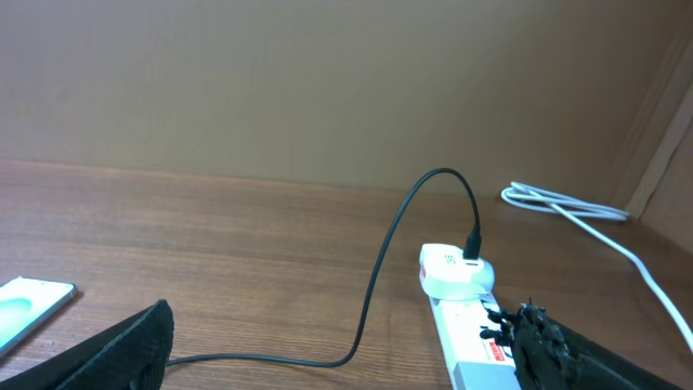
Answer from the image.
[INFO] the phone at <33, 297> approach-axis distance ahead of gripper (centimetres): 17.8
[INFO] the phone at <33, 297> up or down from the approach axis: down
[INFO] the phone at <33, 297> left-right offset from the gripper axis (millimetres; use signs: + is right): -287
